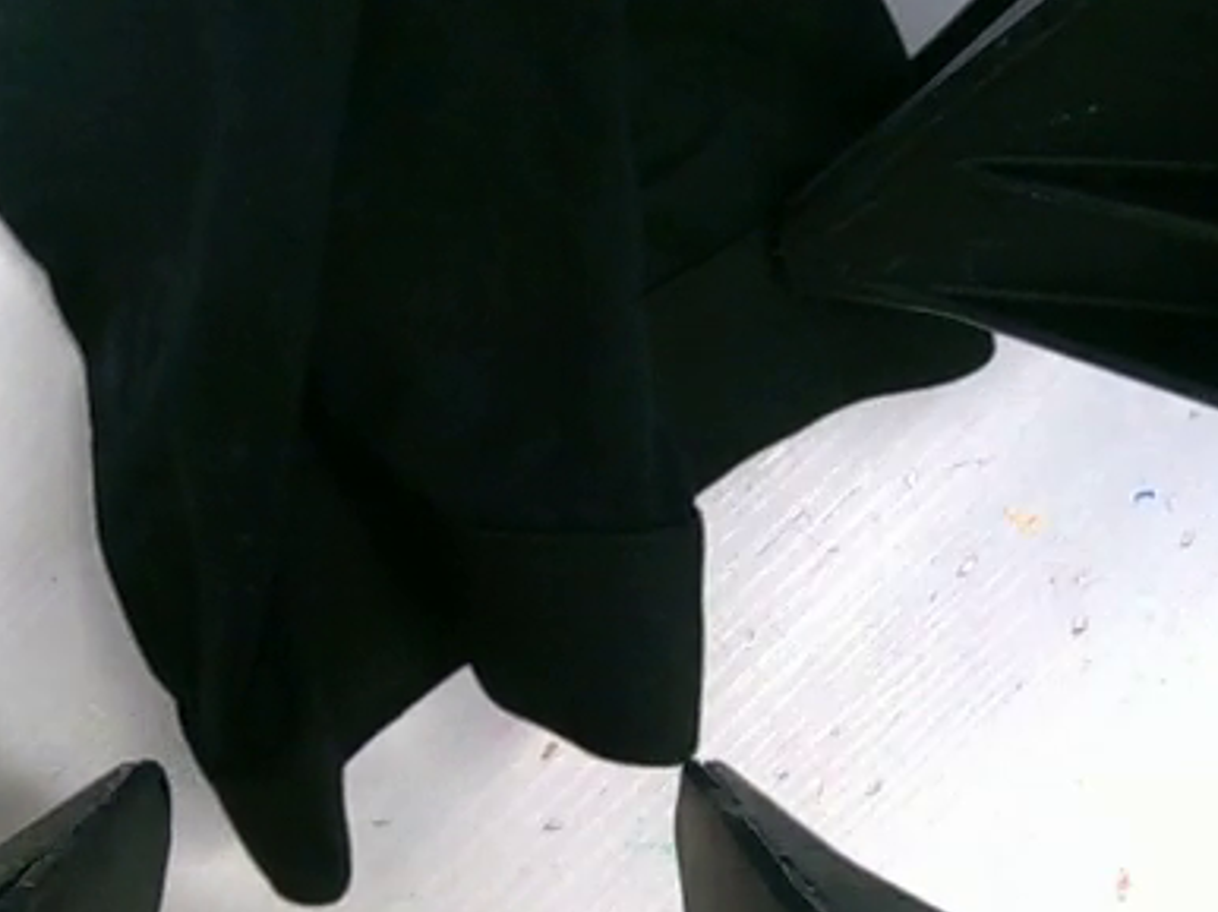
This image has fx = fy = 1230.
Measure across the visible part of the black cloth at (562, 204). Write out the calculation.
True span: about 13.5 cm
Edge pixels: (86, 358), (896, 97)
Span in pixels = sqrt((896 - 86)^2 + (358 - 97)^2) = 851 px
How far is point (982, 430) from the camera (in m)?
0.240
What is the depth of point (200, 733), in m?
0.186
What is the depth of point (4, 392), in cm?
17.9
